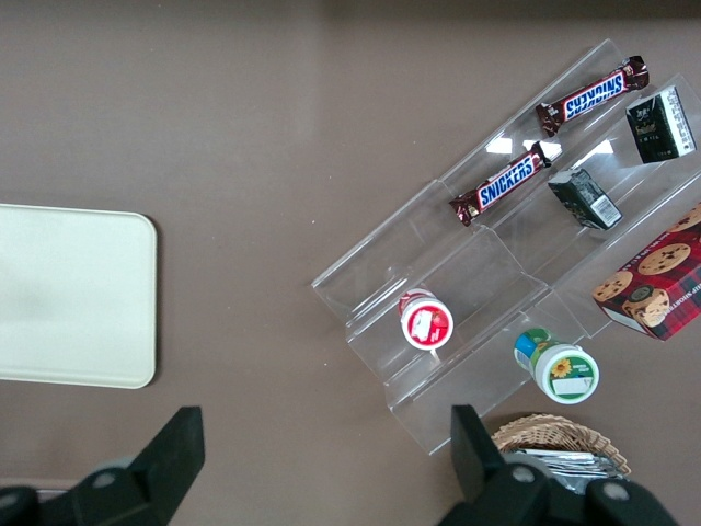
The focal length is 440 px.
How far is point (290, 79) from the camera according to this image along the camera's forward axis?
585 millimetres

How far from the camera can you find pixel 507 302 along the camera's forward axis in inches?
23.65

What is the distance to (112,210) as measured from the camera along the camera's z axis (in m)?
0.617

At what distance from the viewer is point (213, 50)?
1.923 ft

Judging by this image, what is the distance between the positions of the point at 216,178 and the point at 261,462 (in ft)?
1.396

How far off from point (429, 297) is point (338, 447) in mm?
337

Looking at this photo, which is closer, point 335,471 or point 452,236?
point 452,236

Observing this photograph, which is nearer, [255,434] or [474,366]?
[474,366]

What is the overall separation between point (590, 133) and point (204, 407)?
659 mm

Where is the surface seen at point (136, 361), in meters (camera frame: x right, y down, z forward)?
(-0.324, 0.149, 0.641)

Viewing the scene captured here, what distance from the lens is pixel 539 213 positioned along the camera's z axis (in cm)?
58.8

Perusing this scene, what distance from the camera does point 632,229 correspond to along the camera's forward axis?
51.6 centimetres

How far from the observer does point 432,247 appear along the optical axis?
602 mm

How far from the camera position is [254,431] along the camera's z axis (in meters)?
0.649

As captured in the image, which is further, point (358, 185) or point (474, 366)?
point (358, 185)

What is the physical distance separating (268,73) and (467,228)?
0.339 metres

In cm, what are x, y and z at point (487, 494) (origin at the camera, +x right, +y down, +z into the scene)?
(2.8, 5.0, 9.3)

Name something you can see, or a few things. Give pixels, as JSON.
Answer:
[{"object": "cream tray", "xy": [67, 297]}]
